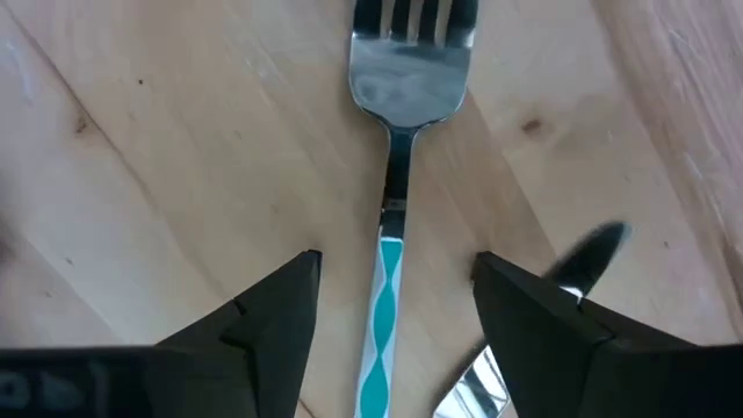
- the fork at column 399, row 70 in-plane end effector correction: 0 cm to the left, then 5 cm up
